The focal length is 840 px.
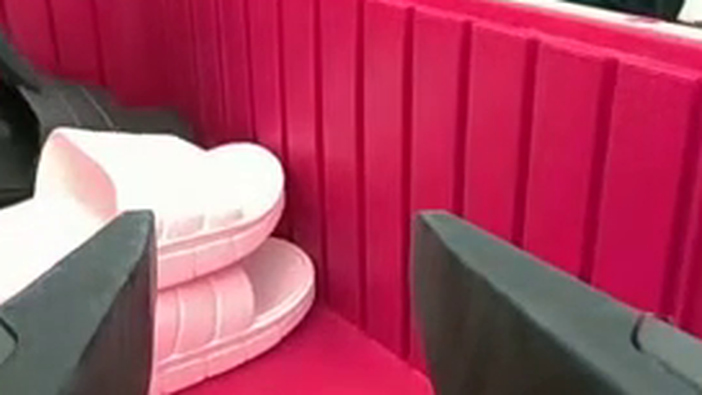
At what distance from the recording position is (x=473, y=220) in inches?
14.34

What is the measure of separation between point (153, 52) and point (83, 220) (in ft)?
0.543

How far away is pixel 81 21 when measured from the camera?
1.692 feet

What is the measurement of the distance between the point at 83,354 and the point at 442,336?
4.7 centimetres

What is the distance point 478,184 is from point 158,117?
231 mm

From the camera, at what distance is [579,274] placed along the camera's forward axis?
1.086 ft

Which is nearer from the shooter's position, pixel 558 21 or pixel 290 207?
pixel 558 21

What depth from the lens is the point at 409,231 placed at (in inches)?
15.67

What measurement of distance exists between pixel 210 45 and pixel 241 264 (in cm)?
13.1

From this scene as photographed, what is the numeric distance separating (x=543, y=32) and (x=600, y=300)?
24.0 cm

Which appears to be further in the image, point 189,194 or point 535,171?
point 189,194

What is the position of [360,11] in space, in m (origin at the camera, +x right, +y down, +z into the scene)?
(0.003, -0.083, 0.373)

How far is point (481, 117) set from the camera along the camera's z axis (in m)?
0.342

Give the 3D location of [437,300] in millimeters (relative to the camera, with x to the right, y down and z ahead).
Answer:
(9, 11, 100)

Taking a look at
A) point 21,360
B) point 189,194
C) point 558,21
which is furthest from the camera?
point 189,194

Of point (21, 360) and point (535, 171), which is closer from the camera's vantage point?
point (21, 360)

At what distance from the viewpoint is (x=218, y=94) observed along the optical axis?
493 mm

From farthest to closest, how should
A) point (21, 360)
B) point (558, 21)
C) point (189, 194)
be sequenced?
point (189, 194) → point (558, 21) → point (21, 360)

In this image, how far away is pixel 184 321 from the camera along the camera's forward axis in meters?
0.415

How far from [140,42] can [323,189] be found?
0.601 ft

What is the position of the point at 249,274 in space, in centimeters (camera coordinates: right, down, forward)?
(-5.6, 4.1, 45.3)

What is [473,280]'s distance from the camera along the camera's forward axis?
90 millimetres

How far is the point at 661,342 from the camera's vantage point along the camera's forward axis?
0.249ft
